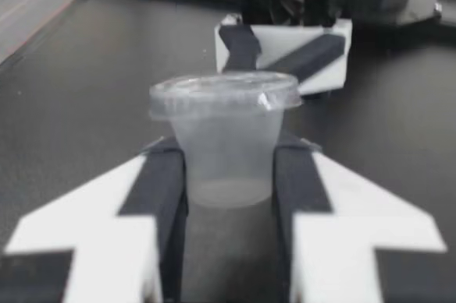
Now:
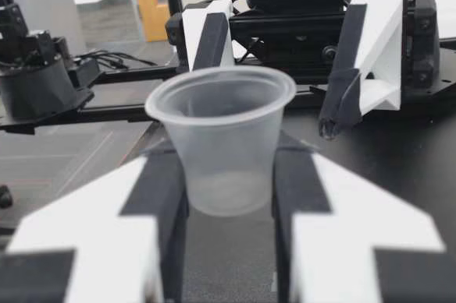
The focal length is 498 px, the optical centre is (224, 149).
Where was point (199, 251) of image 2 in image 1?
[126, 139]
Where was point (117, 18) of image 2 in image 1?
out of view
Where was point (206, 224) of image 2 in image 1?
[137, 110]
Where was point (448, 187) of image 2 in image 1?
[395, 122]
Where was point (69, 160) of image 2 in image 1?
out of view
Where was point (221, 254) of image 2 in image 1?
[150, 146]
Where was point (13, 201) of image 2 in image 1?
out of view
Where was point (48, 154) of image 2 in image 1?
out of view
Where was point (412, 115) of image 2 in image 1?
[370, 42]
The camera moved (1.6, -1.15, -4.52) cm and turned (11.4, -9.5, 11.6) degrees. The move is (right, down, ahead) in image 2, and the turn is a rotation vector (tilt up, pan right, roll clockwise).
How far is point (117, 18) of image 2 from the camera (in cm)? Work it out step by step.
Same point in image 1: out of view, so can't triangulate
Depth ~ 469.4 cm
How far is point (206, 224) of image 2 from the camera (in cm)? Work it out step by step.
Same point in image 1: (137, 110)
Lens distortion: small
Without the rotation = (137, 110) rotated by (-11.4, 9.5, -11.6) degrees = (224, 219)
Shift in x = 224 - 206 = 18 px
Pixels from centre = 224 - 224 = 0 px
Depth = (focal length * move right - pixels from centre * move ahead) / shift = (498 * 1.6 - 0 * (-4.52)) / 18 = (796.8 - 0) / 18 = 796.8 / 18 = 44.3 cm
